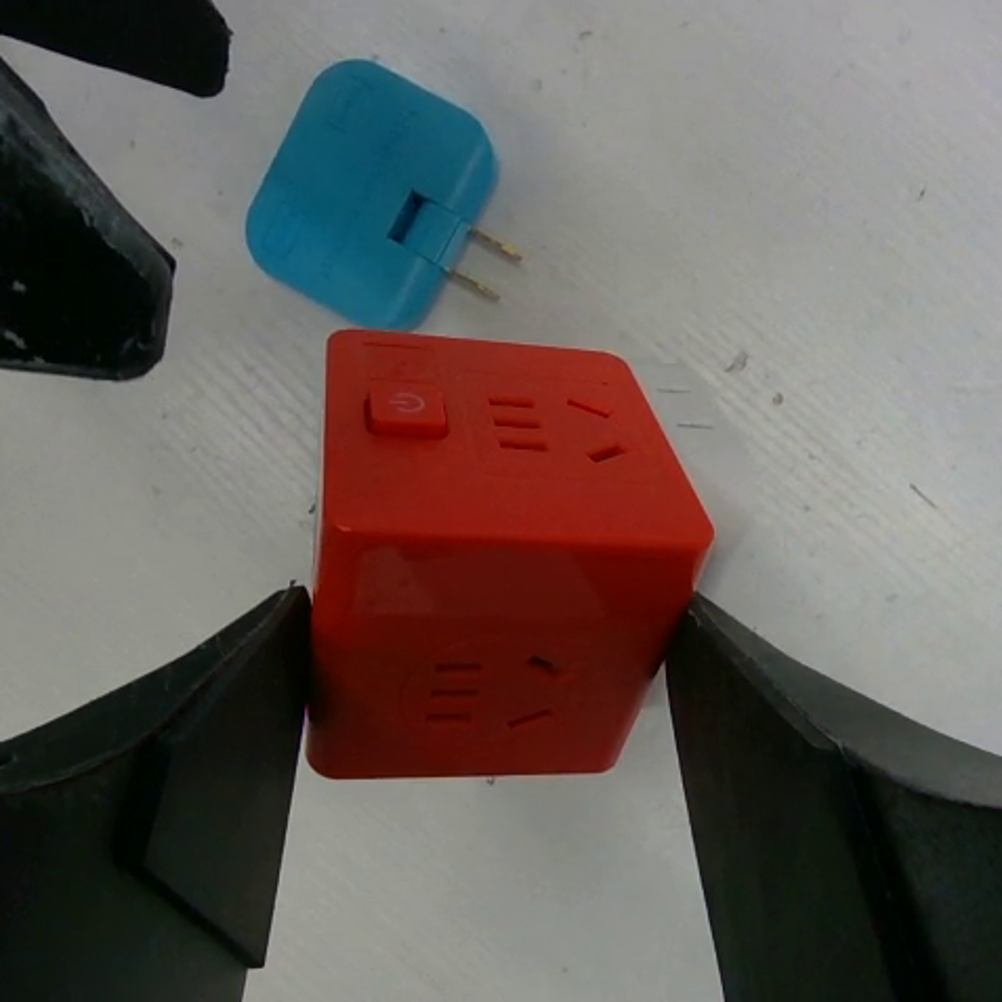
Q1. How long is the red cube socket seen at (515, 534) in actual size?
a) 0.189 meters
b) 0.122 meters
c) 0.051 meters
d) 0.079 meters
A1. d)

Q2. Looking at the red cube socket seen at (515, 534), how wide is it?
a) 0.108 meters
b) 0.056 meters
A2. b)

Q3. What's farther from the viewpoint: the red cube socket seen at (515, 534) or the plug seen at (381, 181)?
a) the red cube socket
b) the plug
A3. b)

